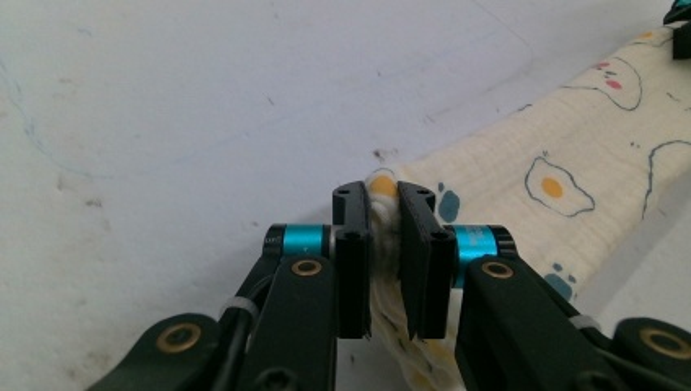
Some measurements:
the spot at pixel (579, 43) vs the cloth near (530, 188) farther: spot at pixel (579, 43)
straight-line distance the spot at pixel (564, 136) to the cloth near (530, 188) (cm): 4.7
the spot at pixel (341, 246) depth value (cm): 7.6
the spot at pixel (132, 28)–the spot at pixel (318, 217) distance (cm): 14.0
the spot at pixel (132, 28) minus the spot at pixel (318, 217) depth (cm): 3.6
the spot at pixel (564, 136) camera distance (cm): 17.9
